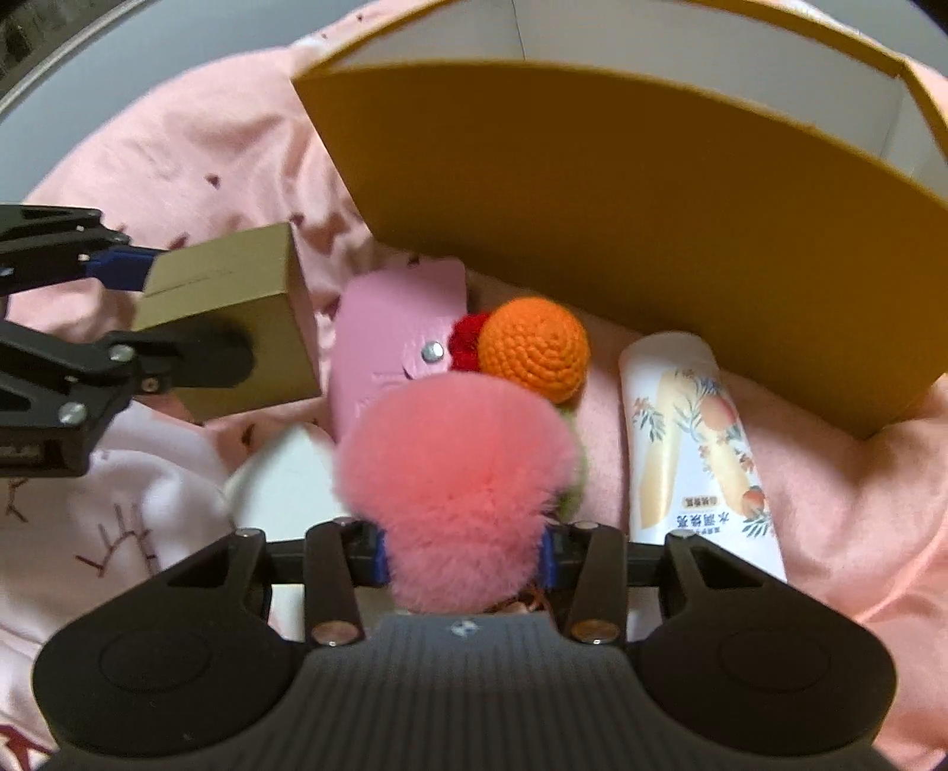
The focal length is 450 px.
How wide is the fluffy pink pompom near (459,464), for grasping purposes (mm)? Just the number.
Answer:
53
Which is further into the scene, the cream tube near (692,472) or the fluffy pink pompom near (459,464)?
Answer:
cream tube
